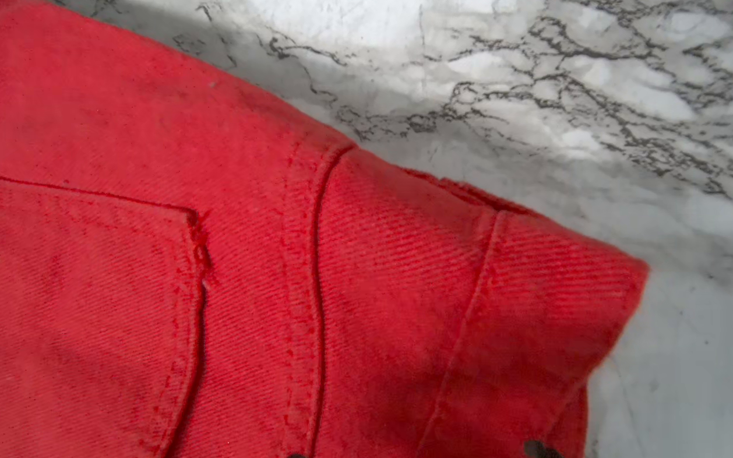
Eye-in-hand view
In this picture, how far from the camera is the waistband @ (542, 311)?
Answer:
8.2 centimeters
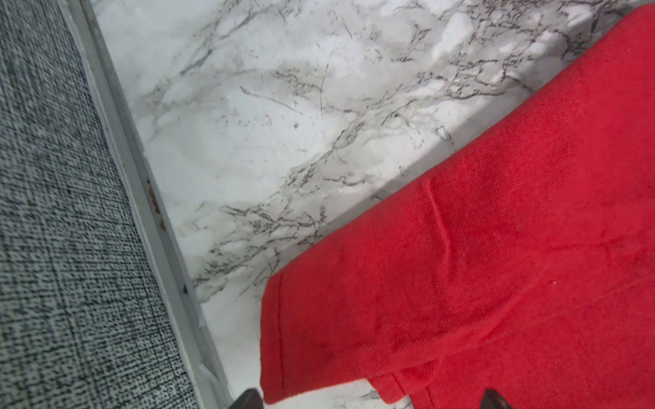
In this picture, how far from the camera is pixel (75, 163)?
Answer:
28.2 centimeters
